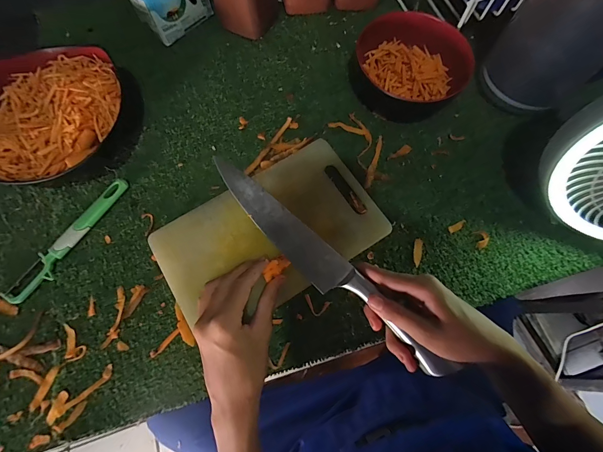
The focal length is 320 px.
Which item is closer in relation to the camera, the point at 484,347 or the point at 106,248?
the point at 484,347

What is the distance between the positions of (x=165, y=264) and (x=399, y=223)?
0.884 feet

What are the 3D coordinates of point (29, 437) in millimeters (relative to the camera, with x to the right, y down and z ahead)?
(-261, 202, 317)

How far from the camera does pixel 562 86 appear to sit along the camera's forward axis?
0.391 metres

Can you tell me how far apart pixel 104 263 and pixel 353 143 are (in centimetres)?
33.2

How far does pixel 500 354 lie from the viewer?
272 mm

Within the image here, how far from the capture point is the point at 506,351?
273mm

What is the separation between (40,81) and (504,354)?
1.914 feet

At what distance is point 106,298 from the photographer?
1.168 ft

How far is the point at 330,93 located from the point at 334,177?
13.3 centimetres

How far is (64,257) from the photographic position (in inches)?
14.60

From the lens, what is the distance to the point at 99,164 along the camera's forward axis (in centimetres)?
40.9

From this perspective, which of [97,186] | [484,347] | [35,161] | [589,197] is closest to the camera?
[484,347]

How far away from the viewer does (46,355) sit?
1.112 feet

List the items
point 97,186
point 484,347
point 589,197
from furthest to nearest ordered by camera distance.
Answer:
point 97,186 → point 589,197 → point 484,347

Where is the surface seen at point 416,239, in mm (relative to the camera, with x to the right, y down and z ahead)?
(134, 15, 371)

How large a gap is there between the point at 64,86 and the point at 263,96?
23.6 cm

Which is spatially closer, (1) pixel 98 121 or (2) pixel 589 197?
(2) pixel 589 197

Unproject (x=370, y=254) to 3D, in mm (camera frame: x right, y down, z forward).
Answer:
(79, 32, 364)

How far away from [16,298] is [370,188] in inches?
16.26

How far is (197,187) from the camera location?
1.306ft

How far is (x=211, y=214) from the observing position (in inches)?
14.69

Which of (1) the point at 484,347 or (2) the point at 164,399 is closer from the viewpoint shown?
(1) the point at 484,347
